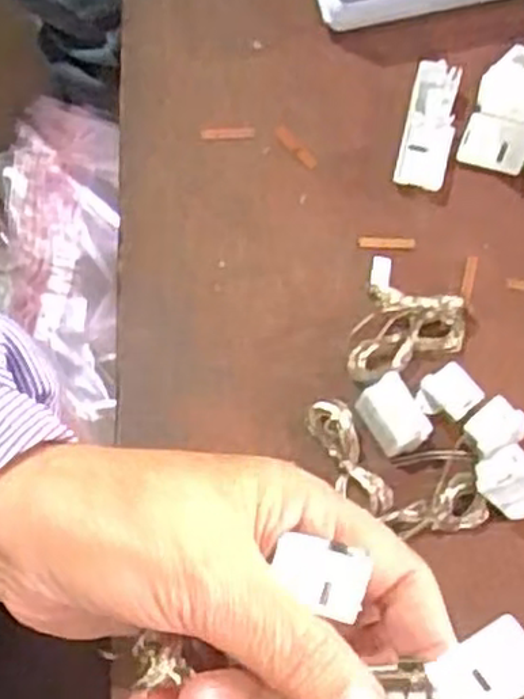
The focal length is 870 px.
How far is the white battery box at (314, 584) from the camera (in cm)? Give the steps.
Edges: (270, 561), (366, 592)
True size ~ 2.9 cm
Size in pixels = sqrt((366 - 270)**2 + (592 - 561)**2) = 101 px
Depth = focal length * true size / size in pixels = 870 * 2.9 / 101 = 25.0 cm
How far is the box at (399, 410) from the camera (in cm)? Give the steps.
Edges: (370, 384), (417, 450)
True size ~ 3.0 cm
Size in pixels = sqrt((417 - 370)**2 + (450 - 384)**2) = 81 px
Depth = focal length * true size / size in pixels = 870 * 3.0 / 81 = 32.2 cm
